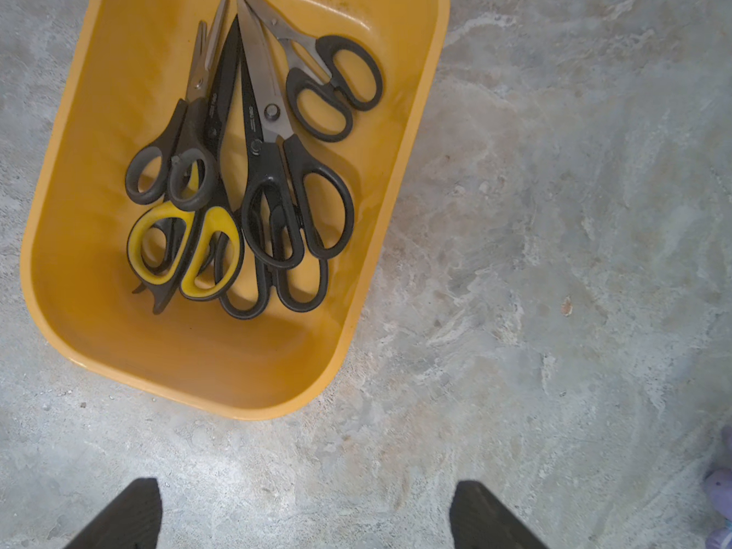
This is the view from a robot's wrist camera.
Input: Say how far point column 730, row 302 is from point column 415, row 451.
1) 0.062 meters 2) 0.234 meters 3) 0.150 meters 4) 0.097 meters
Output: 2
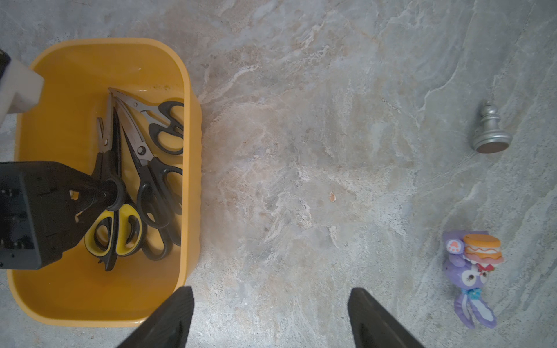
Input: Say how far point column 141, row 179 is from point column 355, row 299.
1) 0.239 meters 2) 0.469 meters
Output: 1
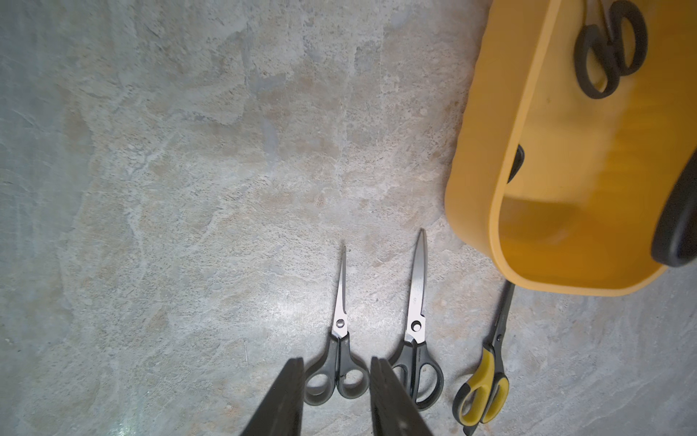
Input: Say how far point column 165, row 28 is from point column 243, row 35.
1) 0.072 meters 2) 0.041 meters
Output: 2
